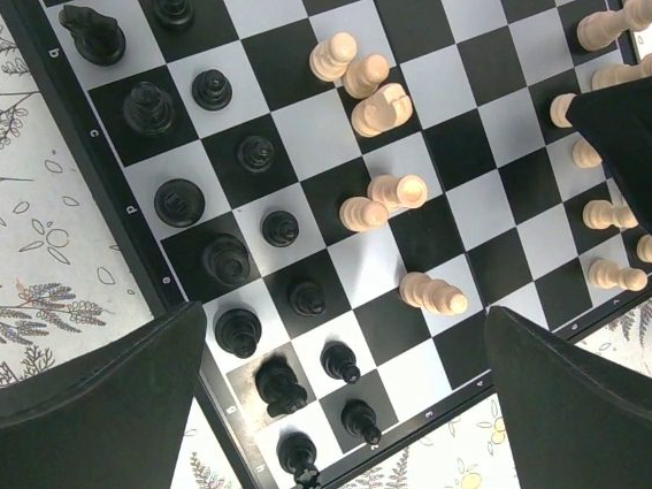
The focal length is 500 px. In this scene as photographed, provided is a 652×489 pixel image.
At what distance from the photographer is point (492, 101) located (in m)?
0.240

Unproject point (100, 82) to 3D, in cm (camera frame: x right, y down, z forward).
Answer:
(-8.6, -6.2, 19.5)

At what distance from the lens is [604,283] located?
0.847 feet

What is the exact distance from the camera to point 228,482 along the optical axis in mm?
236

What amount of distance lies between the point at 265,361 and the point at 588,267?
0.181 metres

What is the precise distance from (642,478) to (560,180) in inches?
8.43

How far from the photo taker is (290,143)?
0.707ft

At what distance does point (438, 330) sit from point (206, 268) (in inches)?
4.55

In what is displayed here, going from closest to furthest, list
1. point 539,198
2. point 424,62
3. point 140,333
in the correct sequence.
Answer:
point 140,333
point 424,62
point 539,198

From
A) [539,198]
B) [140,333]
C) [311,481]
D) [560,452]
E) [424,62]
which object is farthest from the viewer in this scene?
[539,198]

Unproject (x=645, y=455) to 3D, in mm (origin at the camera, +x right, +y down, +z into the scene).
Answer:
(45, 30, 66)

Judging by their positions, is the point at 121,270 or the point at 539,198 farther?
the point at 539,198

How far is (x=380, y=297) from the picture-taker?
0.232 m

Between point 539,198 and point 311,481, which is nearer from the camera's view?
point 311,481

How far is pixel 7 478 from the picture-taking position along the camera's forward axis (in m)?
0.066

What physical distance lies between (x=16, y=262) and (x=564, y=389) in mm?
207

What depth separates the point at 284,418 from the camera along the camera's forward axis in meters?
0.224

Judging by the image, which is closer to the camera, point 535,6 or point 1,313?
point 1,313

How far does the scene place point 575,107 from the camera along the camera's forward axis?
223mm

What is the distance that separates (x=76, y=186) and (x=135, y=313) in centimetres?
5.8

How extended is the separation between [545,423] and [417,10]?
7.59 inches

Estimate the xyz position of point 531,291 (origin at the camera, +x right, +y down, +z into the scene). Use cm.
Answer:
(10.9, 2.5, 25.4)

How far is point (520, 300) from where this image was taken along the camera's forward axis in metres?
0.253
